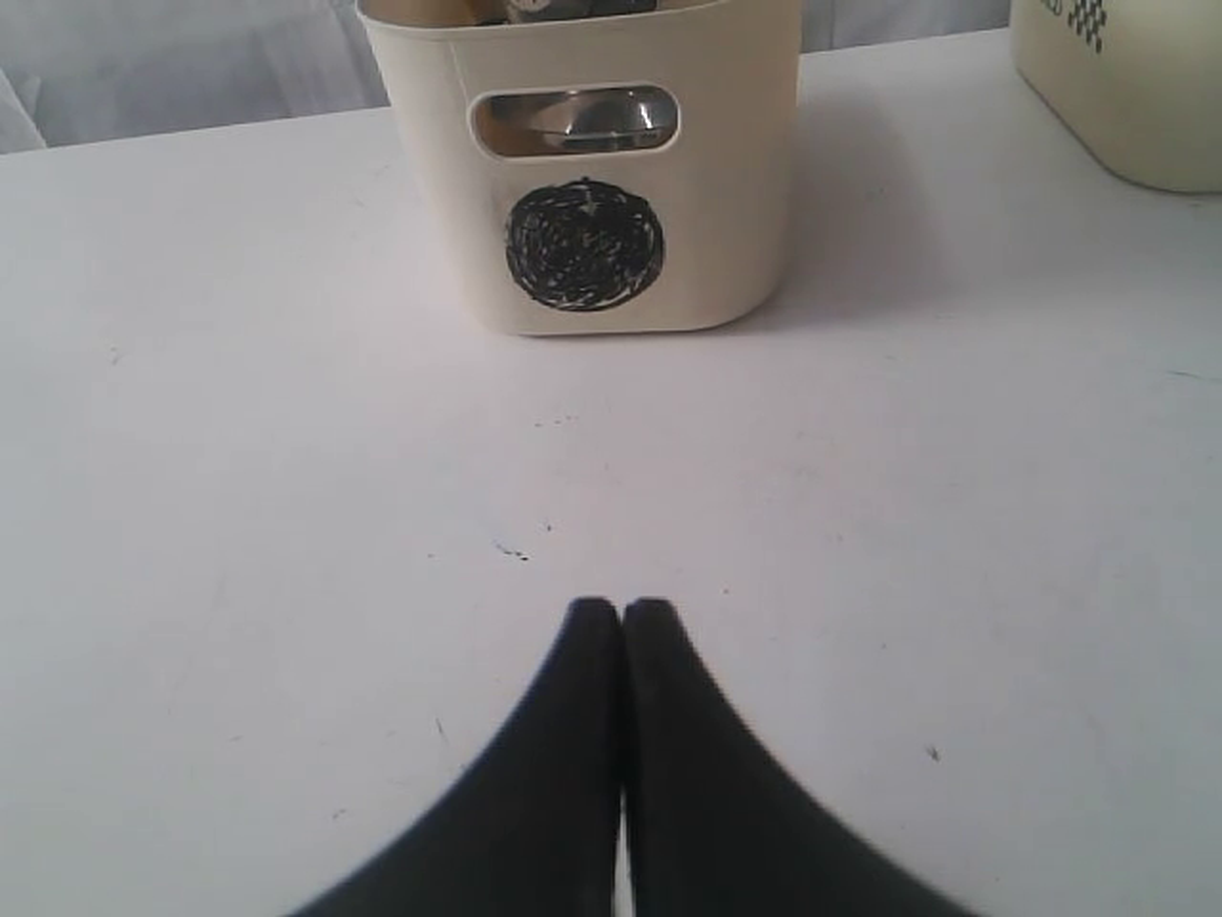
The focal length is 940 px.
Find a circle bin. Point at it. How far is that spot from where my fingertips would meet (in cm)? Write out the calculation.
Where the fingertips would meet: pixel (620, 667), depth ~ 12.0 cm
Circle bin: pixel (600, 161), depth ~ 36.3 cm
Forward = object depth - fingertip depth = 36.3 - 12.0 = 24.3 cm
Right of the fingertips ~ -0.4 cm
Down from the fingertips ~ -13.0 cm
Distance = sqrt(forward**2 + right**2 + down**2) = sqrt(24.3**2 + (-0.4)**2 + (-13.0)**2) = 27.6 cm
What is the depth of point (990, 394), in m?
0.371
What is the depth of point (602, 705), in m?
0.089
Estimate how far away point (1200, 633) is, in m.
0.277
